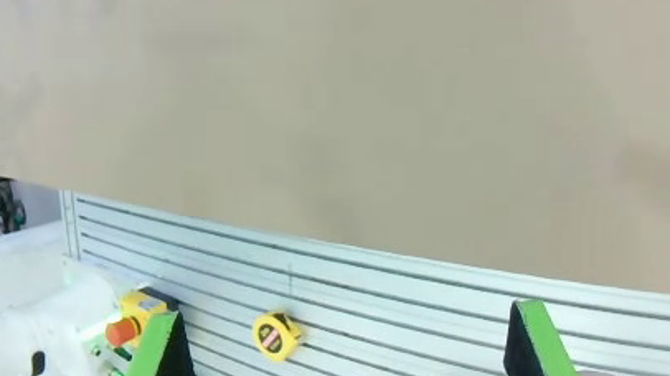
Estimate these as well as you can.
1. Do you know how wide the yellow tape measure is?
The span of the yellow tape measure from edge to edge is 6.0 cm.
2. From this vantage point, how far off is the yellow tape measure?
In this image, the depth of the yellow tape measure is roughly 70.5 cm.
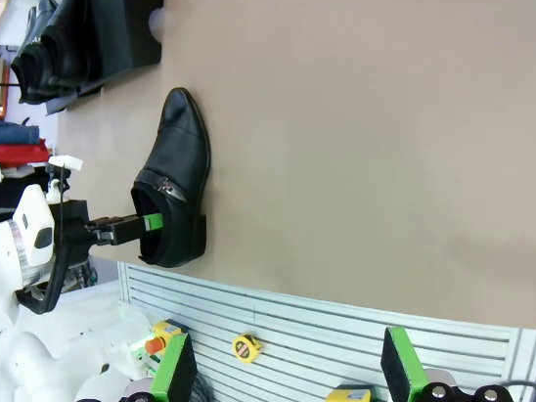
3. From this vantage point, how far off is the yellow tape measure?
In this image, the depth of the yellow tape measure is roughly 70.3 cm.
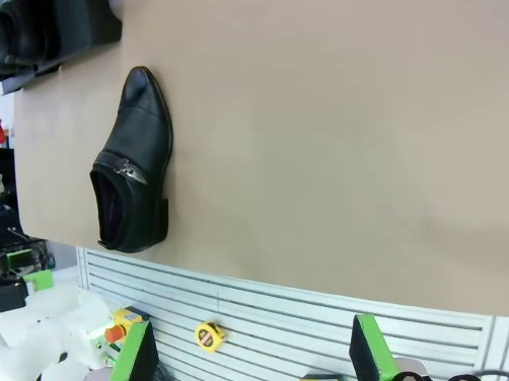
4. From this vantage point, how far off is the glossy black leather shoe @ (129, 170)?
In this image, the depth of the glossy black leather shoe @ (129, 170) is roughly 48.1 cm.
